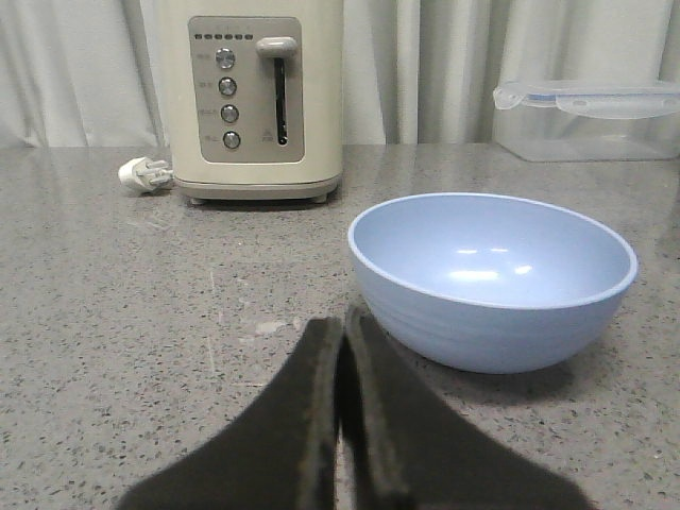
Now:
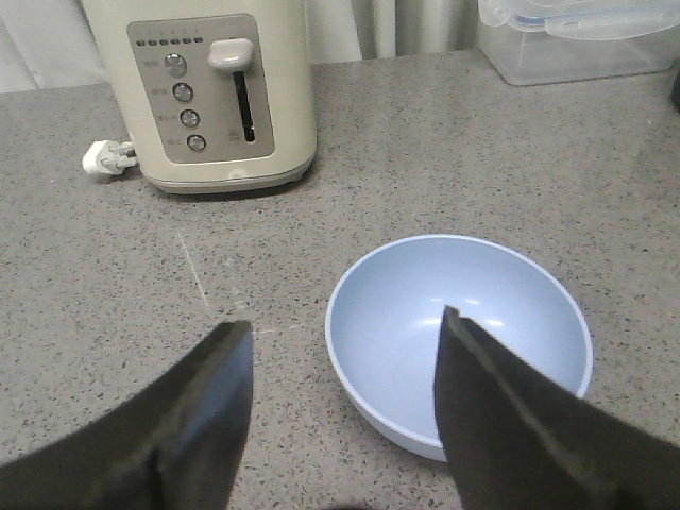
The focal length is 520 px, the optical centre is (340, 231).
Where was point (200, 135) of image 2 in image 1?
[236, 132]
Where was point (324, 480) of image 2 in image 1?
hidden
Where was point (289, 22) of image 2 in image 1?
[329, 34]
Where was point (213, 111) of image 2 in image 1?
[252, 108]
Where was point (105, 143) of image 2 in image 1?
[143, 159]
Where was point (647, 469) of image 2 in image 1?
on the gripper
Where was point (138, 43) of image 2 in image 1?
[196, 36]
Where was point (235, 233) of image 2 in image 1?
[256, 230]
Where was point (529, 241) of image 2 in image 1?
hidden
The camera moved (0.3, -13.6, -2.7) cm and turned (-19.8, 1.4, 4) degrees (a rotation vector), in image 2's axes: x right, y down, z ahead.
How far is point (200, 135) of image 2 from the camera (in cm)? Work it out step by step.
Match in image 1: (236, 132)
Lens distortion: small
Without the rotation = (236, 132) rotated by (19.8, -1.4, -4) degrees = (193, -68)
Disparity in y = -68 - 135 = -203 px
Pixels from centre = -68 - 231 = -299 px
Depth = (focal length × move down - pixels from centre × move ahead) / disparity = (520 × (-13.6) - (-299) × (-2.7)) / (-203) = (-7072 - 807.3) / (-203) = -7879.3 / (-203) = 38.8 cm
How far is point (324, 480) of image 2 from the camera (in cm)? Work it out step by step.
Match in image 1: hidden, so can't triangulate
Estimated depth ≈ 27.0 cm
